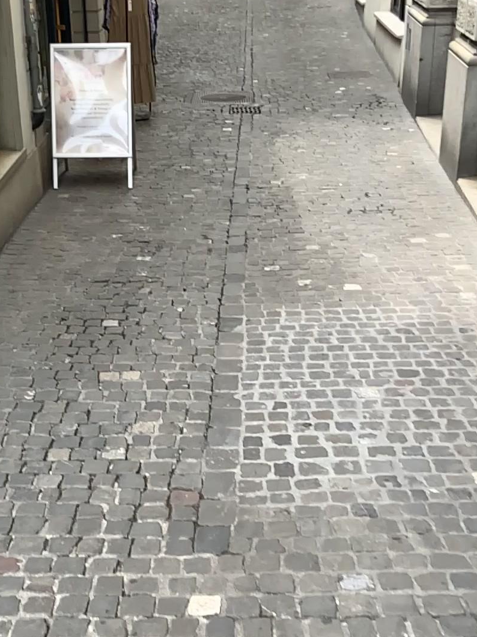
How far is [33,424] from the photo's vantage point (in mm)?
3796

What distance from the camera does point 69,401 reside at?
4.00 metres

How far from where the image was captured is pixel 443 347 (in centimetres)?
457

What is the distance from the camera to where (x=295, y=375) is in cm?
429

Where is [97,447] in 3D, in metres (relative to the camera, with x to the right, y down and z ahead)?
(-0.54, 0.49, 3.64)

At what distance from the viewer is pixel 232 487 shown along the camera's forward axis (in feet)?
11.0

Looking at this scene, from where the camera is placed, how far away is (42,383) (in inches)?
164

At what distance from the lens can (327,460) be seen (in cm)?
355

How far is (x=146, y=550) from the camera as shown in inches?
117

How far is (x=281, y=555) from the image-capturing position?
2.96 metres
